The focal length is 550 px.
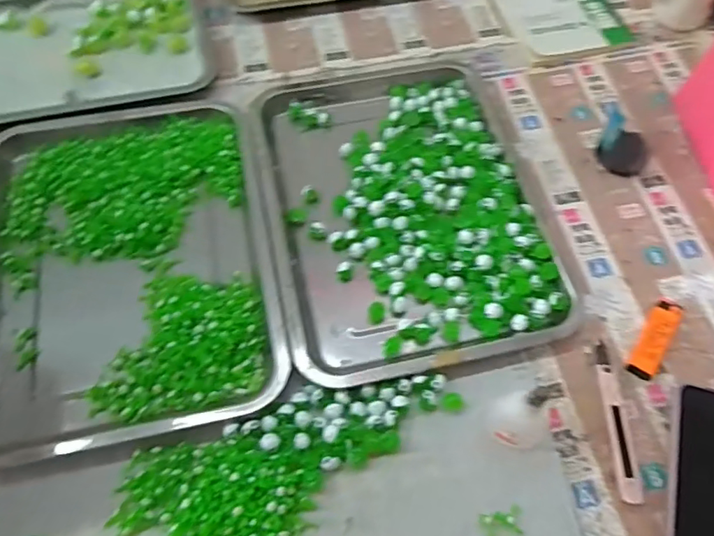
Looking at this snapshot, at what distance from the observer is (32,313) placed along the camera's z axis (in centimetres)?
51.3

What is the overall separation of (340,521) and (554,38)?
0.605 meters

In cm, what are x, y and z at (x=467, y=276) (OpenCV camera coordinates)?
(10.4, 0.8, 51.0)

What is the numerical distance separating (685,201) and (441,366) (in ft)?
1.069

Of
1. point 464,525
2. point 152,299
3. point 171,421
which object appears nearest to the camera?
point 464,525

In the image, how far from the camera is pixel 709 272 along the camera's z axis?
522 millimetres

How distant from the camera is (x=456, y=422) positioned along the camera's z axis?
17.49 inches

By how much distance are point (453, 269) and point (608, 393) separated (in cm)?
17.3

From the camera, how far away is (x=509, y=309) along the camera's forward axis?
489 mm

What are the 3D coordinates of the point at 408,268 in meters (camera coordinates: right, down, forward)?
(0.048, 0.001, 0.513)

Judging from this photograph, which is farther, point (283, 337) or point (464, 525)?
point (283, 337)

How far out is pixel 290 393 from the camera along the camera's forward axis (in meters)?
0.453

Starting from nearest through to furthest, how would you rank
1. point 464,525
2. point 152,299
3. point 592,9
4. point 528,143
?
point 464,525, point 152,299, point 528,143, point 592,9

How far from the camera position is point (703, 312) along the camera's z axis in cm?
49.4

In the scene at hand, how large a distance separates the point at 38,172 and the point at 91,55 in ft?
0.574

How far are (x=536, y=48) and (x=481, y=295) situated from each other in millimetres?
362

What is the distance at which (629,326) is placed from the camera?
492 millimetres

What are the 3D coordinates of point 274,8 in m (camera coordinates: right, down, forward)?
(-0.103, -0.327, 0.723)

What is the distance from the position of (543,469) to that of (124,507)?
1.067 feet

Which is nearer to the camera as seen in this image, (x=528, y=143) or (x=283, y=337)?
(x=283, y=337)

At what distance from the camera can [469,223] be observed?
0.537m

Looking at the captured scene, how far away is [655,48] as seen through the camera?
0.677m

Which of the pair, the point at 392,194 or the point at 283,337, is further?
the point at 392,194
